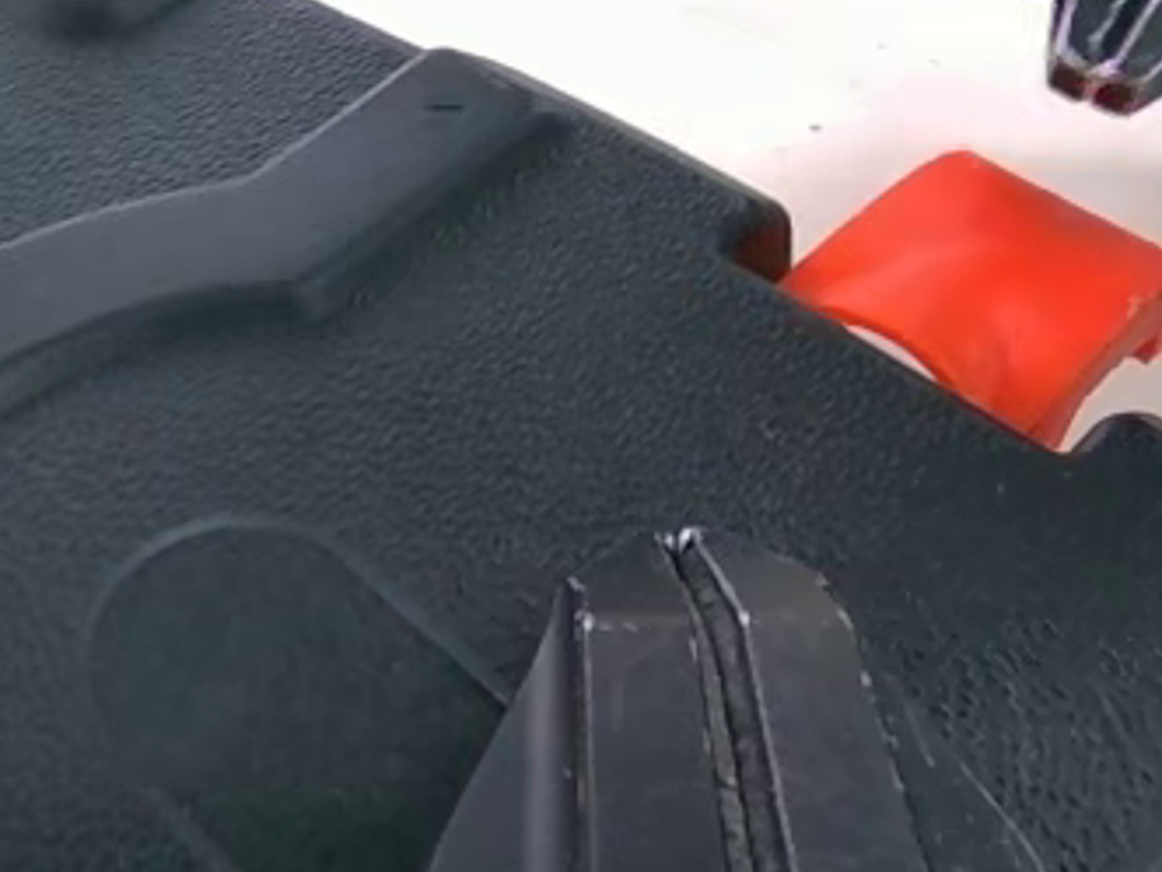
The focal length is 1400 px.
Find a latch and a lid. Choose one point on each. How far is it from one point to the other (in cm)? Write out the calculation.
Latch: at (988, 299), depth ≈ 12.5 cm
Lid: at (152, 474), depth ≈ 11.1 cm
Offset in the image plane ≈ 7.3 cm
Depth offset = 12.5 - 11.1 = 1.4 cm
Straight-line distance = √(offset in the image plane² + depth offset²) = √(7.3² + 1.4²) = 7.4 cm
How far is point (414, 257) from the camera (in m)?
0.127
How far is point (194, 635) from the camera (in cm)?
10.2
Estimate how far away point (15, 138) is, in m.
0.138
